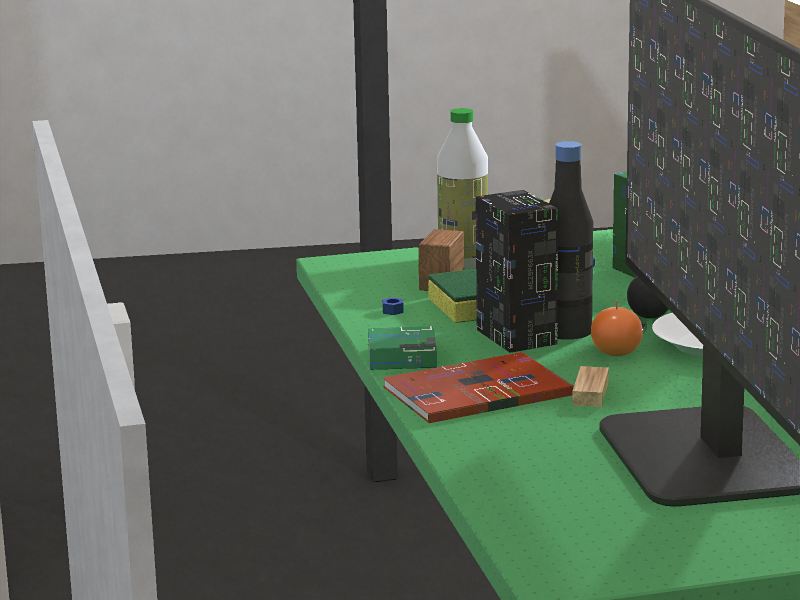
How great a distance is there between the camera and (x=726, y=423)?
195.5cm

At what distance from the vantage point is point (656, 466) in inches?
76.74

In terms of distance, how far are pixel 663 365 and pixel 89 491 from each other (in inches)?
26.24

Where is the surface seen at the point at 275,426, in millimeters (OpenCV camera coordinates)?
(-289, 294, 4551)

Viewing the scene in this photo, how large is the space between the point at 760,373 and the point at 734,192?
171mm

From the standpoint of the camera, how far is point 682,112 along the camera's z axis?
1961 millimetres

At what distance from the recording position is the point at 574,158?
2.277 m

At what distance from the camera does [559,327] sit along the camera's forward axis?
232.9 cm

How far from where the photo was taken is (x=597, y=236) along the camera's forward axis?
8.938 ft

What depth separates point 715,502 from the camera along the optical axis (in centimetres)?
188.8

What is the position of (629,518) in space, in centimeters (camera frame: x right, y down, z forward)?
(21.8, 20.7, 186.0)

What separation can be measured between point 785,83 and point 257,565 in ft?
7.837

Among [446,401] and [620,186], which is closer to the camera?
[446,401]

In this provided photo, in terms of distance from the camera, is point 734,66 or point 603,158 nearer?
point 734,66

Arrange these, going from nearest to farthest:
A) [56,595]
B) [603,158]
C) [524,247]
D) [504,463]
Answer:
1. [504,463]
2. [524,247]
3. [56,595]
4. [603,158]

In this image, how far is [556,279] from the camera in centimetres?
228.9

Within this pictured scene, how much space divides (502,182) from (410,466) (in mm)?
1776
